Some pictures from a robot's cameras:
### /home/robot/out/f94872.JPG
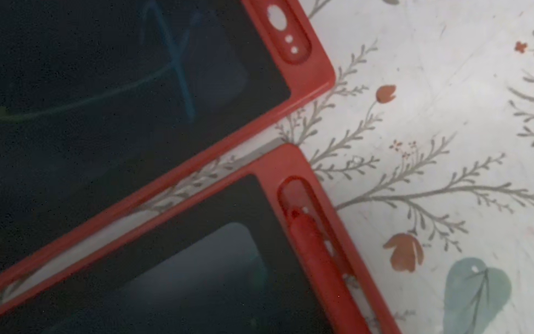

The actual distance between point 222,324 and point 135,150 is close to 5.4 cm.
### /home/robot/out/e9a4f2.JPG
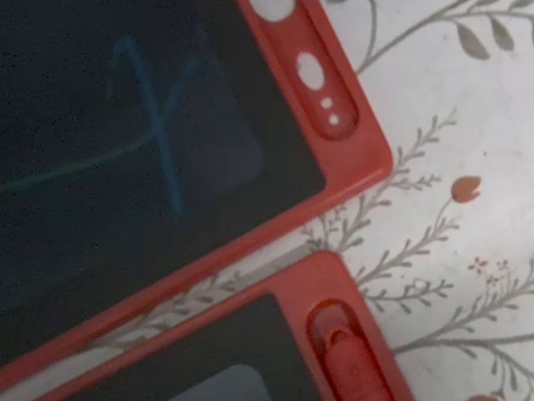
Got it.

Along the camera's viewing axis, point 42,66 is 13.3 cm out.
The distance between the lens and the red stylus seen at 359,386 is 9.8 cm.
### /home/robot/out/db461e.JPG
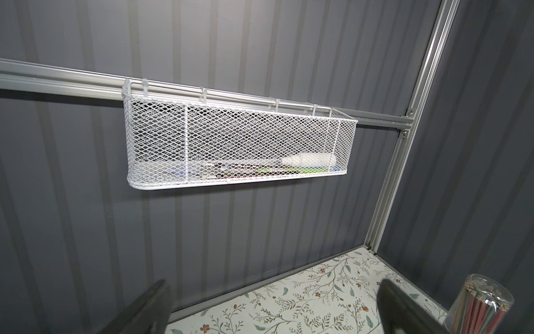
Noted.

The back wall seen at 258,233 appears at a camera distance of 55.8 cm.
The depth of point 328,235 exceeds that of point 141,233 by 29.4 cm.
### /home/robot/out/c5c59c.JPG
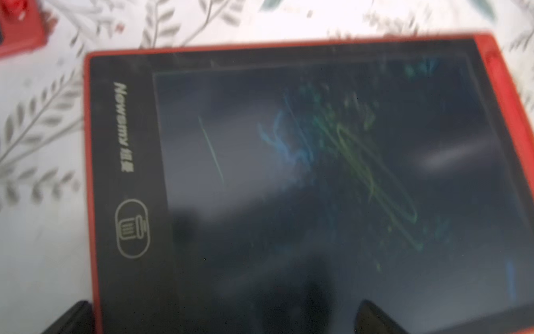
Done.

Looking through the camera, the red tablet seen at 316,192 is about 12.6 cm away.
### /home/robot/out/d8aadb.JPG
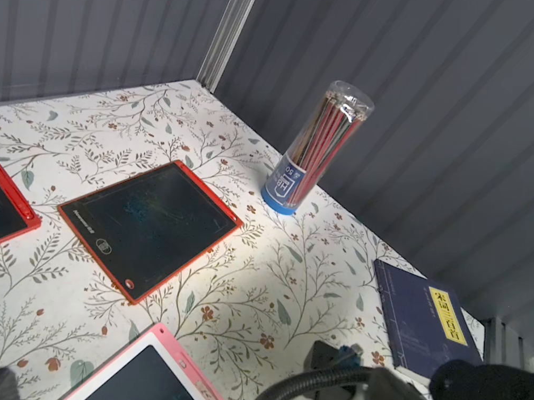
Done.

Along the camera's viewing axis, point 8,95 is 46.5 cm out.
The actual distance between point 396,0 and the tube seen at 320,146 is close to 30.0 cm.
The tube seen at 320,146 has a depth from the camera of 54.8 cm.
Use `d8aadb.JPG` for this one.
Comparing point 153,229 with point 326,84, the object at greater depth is point 326,84.
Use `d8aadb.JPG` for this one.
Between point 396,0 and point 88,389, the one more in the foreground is point 88,389.
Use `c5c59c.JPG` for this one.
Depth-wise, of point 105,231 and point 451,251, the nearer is point 105,231.
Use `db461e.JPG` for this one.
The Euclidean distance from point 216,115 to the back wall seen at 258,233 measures 32.4 cm.
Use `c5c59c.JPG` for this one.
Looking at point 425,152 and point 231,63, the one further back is point 425,152.
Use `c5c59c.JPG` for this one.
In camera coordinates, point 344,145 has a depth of 13.5 cm.
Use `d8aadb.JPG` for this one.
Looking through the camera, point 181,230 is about 46.1 cm away.
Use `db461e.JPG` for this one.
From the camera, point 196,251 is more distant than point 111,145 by 14.1 cm.
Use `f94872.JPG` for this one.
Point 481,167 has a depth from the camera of 10.2 cm.
